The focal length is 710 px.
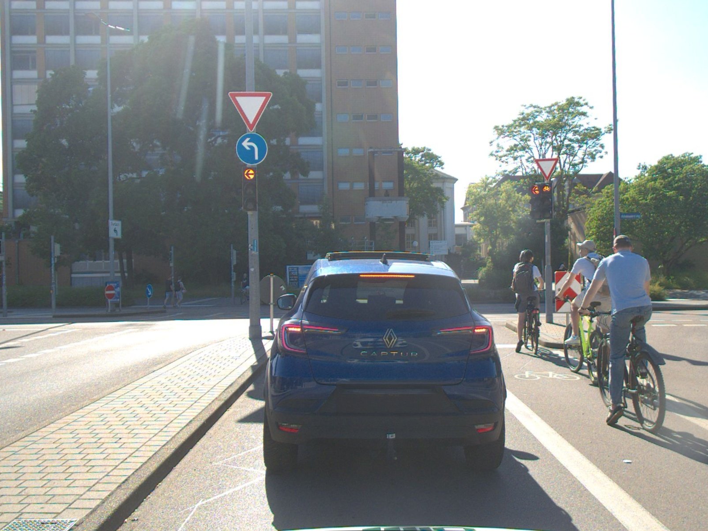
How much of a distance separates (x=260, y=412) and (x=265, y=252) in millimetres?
46276

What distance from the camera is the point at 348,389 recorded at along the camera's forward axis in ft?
15.9

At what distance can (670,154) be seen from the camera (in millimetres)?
45848

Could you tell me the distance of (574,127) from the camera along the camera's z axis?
70.3 m

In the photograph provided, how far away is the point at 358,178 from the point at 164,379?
234 ft

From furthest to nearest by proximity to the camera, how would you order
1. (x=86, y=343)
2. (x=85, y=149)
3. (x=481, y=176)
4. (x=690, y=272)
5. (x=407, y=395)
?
1. (x=481, y=176)
2. (x=85, y=149)
3. (x=690, y=272)
4. (x=86, y=343)
5. (x=407, y=395)

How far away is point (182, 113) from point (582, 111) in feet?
124

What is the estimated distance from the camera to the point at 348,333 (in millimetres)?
4845

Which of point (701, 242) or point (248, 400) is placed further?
point (701, 242)

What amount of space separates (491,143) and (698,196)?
29493 mm

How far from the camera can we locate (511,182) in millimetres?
73108

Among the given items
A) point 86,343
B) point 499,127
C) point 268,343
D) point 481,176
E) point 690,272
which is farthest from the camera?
point 481,176

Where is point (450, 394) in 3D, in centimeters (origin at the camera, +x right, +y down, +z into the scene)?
(65, 83, 482)

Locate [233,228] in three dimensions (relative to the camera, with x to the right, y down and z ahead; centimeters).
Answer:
(-872, -260, 5227)

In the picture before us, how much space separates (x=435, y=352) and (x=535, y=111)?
6461 centimetres

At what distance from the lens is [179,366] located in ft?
32.9

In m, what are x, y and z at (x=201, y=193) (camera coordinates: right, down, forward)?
(-10.80, -4.86, 50.89)

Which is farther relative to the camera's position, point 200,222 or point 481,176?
point 481,176

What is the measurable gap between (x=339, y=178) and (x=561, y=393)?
72041mm

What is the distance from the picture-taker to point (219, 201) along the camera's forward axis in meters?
53.1

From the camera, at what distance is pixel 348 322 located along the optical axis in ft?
15.8

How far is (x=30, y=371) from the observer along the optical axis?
36.5 feet

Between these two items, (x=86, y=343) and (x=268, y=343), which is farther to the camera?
(x=86, y=343)
